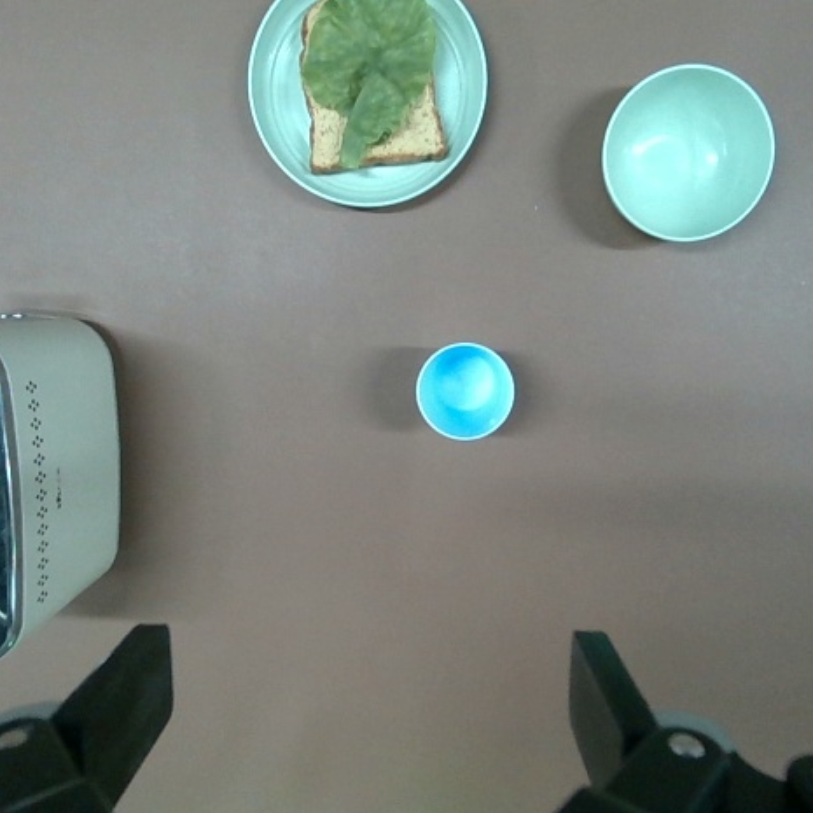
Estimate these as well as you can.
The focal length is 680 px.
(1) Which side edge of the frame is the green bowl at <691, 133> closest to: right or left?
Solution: Right.
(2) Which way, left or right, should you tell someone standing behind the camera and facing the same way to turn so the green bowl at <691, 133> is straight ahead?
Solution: Right.
